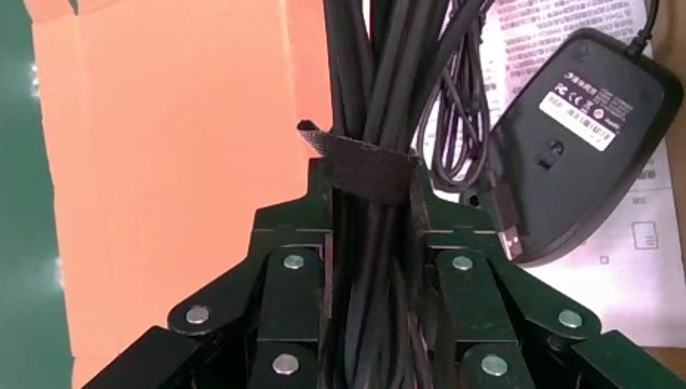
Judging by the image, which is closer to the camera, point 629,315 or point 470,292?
point 470,292

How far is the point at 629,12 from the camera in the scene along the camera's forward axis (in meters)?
0.258

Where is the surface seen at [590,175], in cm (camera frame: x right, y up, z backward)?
(9.7, 0.8, -25.3)

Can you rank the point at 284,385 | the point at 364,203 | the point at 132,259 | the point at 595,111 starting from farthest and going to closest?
the point at 132,259 > the point at 595,111 > the point at 364,203 > the point at 284,385

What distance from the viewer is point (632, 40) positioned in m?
0.254

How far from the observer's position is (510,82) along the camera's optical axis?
0.290 m

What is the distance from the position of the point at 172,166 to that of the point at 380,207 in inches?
11.83

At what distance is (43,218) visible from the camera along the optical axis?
537 millimetres

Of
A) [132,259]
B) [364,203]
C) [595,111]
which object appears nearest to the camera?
[364,203]

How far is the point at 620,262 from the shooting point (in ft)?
0.921

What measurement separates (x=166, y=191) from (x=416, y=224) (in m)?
0.322

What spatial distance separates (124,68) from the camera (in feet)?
1.446

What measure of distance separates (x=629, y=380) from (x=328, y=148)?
0.261 ft

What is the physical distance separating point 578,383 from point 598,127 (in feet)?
0.555

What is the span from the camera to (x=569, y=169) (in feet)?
0.846

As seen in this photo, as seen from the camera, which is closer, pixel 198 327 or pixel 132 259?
pixel 198 327

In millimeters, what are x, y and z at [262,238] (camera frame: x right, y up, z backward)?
(-17, -9, -134)

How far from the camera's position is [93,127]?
47.2 centimetres

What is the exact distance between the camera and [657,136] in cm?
24.4

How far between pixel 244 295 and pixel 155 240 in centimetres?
34.9

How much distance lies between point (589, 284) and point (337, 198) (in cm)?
17.9

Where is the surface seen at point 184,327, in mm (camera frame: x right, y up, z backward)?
(-26, -22, -106)

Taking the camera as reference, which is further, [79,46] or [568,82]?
[79,46]
